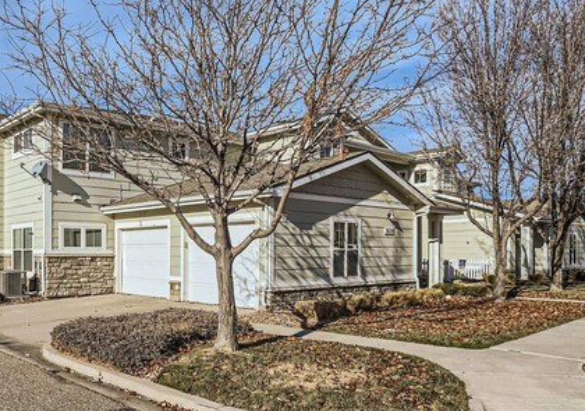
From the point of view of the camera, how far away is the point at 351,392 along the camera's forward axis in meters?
5.58

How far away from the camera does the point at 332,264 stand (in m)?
14.1

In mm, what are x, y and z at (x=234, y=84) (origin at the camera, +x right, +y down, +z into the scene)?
(-773, -1590, 7150)

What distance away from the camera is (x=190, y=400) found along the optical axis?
5431 millimetres

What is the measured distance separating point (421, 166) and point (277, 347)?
1989cm

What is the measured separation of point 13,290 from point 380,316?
10.6m

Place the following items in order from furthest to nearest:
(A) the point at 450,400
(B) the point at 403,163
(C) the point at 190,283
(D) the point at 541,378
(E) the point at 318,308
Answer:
(B) the point at 403,163 > (C) the point at 190,283 > (E) the point at 318,308 > (D) the point at 541,378 > (A) the point at 450,400

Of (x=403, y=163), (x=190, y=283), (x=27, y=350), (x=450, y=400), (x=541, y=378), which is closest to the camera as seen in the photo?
(x=450, y=400)

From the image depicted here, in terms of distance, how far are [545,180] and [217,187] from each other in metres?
11.6

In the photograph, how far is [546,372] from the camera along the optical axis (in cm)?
705

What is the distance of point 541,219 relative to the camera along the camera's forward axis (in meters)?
27.0

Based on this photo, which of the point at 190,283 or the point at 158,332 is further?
the point at 190,283

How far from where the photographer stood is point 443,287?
17419 mm

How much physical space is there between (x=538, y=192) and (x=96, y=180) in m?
13.2

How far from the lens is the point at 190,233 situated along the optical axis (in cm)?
740

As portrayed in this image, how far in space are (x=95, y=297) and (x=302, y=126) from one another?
37.5 feet

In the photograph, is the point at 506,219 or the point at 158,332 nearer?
the point at 158,332

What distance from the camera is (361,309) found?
42.0 feet

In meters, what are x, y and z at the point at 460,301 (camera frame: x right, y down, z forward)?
(4.73, 2.75, 15.65)

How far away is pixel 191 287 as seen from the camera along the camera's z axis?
14.2 metres

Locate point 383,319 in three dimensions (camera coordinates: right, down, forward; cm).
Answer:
(194, 246, 1166)

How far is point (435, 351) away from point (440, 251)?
39.9ft

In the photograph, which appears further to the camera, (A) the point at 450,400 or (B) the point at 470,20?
(B) the point at 470,20
